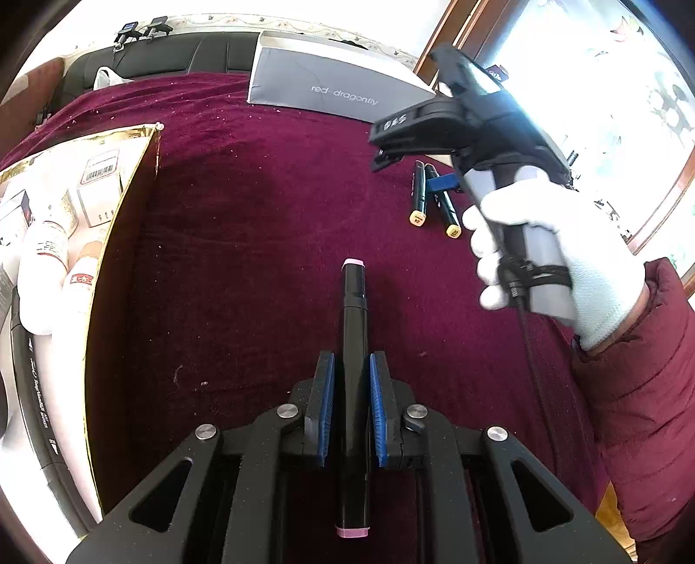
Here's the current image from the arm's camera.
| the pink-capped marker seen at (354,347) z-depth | 11.9 cm |
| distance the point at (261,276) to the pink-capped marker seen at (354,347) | 6.7 cm |
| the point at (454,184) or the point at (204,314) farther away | the point at (454,184) |
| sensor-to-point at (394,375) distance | 13.8 cm |
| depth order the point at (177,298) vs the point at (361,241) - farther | the point at (361,241) |
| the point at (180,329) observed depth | 10.9 cm |
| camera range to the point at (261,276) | 14.5 cm |
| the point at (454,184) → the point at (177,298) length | 26.5 cm |
